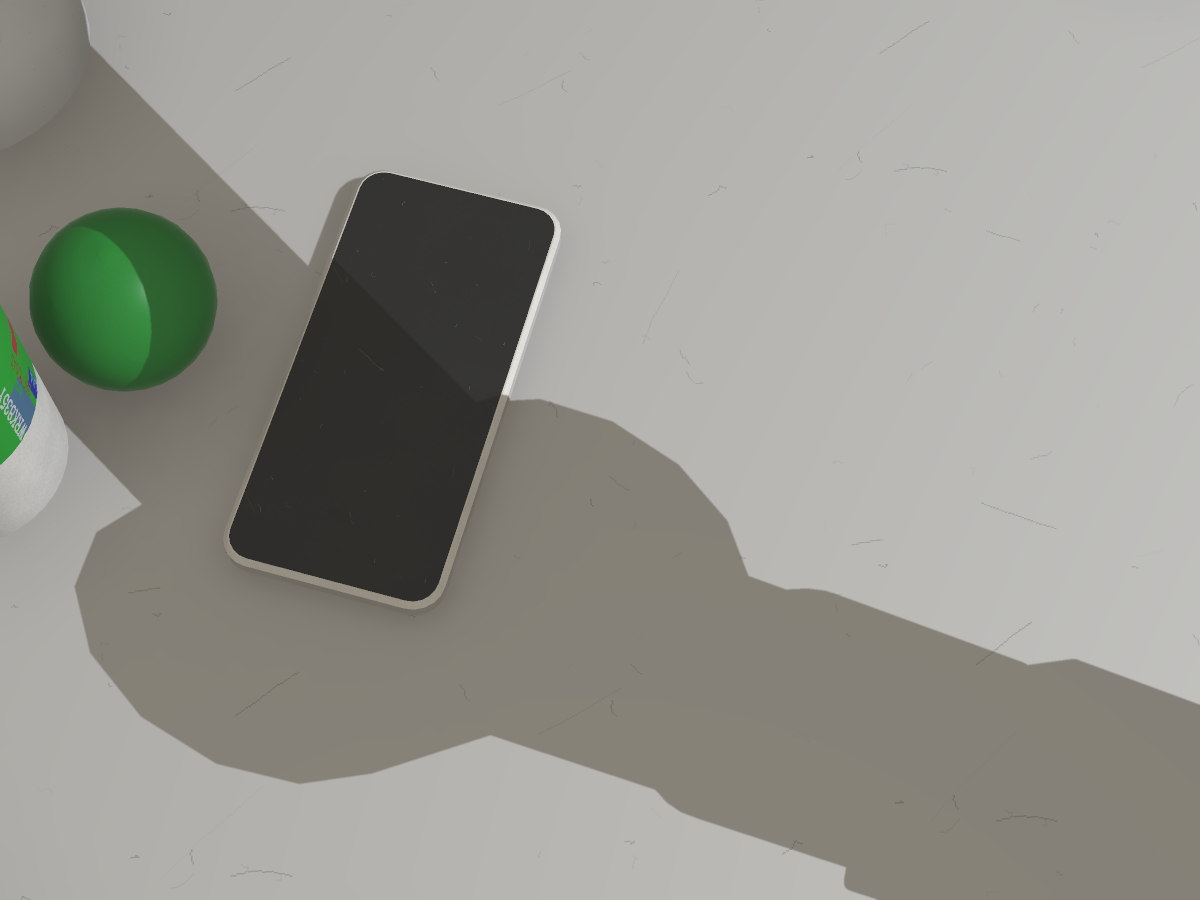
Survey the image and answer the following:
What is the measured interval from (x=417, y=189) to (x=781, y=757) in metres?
0.221

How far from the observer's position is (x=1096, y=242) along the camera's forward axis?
2.192ft

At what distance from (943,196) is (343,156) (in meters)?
0.202

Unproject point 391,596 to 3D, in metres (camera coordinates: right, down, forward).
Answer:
(-0.063, 0.044, 0.607)

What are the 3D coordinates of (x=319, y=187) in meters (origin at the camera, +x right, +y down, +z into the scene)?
(-0.094, -0.088, 0.675)

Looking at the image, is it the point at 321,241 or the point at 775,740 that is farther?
the point at 321,241

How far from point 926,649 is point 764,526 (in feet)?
0.204

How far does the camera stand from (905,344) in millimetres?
652

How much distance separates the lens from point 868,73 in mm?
695

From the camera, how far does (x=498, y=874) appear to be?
581 millimetres

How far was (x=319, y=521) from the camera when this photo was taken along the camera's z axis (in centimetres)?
61.6

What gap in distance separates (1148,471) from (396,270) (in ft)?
0.811

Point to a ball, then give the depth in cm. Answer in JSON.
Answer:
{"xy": [123, 299], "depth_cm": 59.7}

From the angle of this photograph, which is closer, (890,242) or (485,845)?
(485,845)

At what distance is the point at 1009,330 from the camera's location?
0.654 m

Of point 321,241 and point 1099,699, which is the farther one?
point 321,241

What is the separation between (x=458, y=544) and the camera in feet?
2.019

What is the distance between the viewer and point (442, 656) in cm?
60.8
